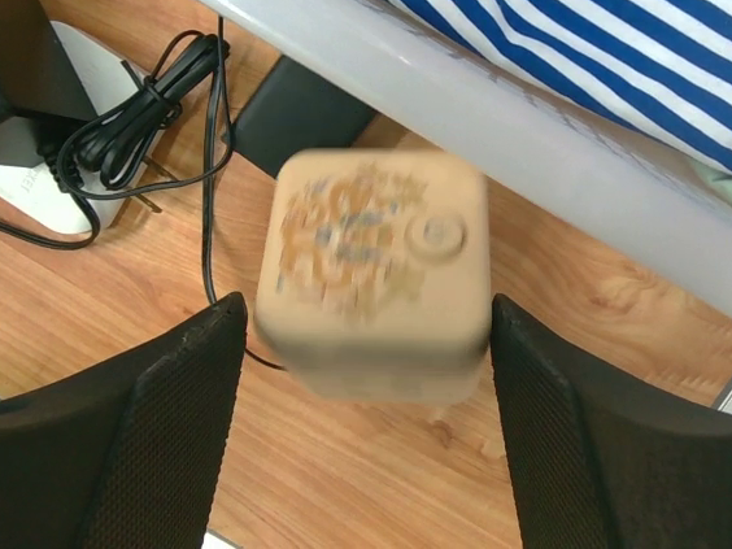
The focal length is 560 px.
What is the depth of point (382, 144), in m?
0.202
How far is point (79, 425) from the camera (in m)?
0.070
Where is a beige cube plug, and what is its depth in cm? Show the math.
Location: (371, 295)
Opposite edges: (263, 269), (488, 279)
Size in the image = sqrt((488 - 263)^2 + (279 - 269)^2) = 225 px
Real size: about 5.3 cm
Distance from the camera = focal length * real size / size in the image = 560 * 5.3 / 225 = 13.2 cm
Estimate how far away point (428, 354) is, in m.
0.128
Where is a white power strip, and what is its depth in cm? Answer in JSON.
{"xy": [24, 186], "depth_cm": 19.5}
